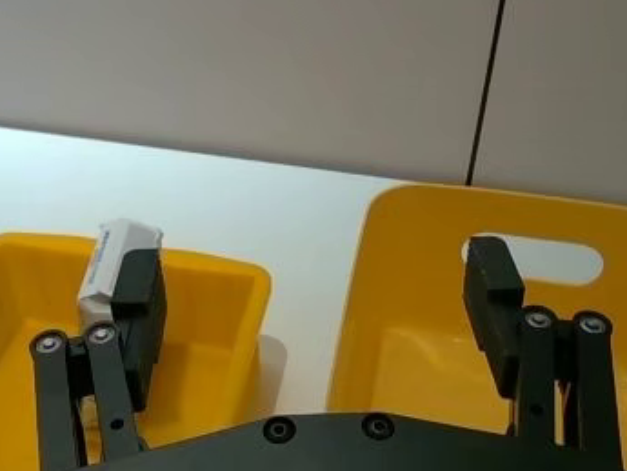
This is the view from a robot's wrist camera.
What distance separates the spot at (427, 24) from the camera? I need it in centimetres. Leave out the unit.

50.7

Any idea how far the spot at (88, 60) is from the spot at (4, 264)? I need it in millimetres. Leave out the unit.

220

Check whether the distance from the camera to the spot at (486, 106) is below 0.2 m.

No

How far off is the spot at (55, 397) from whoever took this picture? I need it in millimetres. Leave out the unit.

145

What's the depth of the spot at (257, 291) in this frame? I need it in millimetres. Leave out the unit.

410

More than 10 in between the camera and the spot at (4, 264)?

Yes

